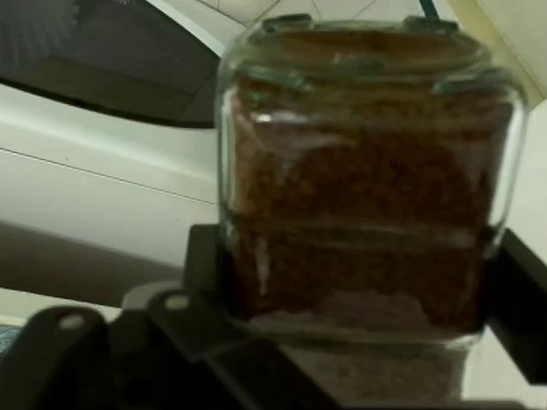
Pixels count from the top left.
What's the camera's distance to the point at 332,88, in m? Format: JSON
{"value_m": 0.123}

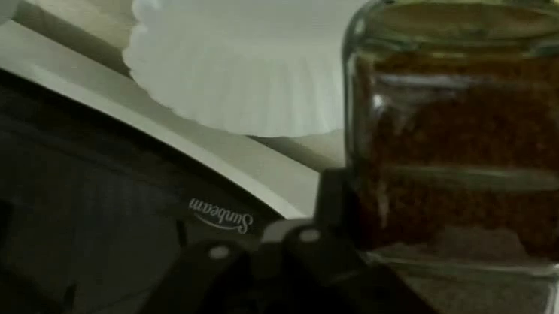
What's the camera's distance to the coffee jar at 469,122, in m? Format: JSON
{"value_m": 0.124}

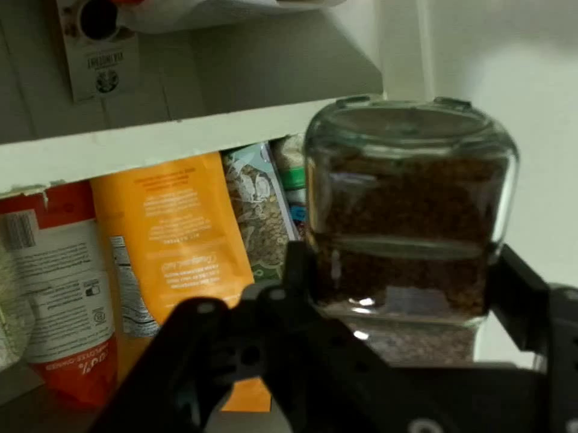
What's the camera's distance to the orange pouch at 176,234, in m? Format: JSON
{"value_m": 0.275}

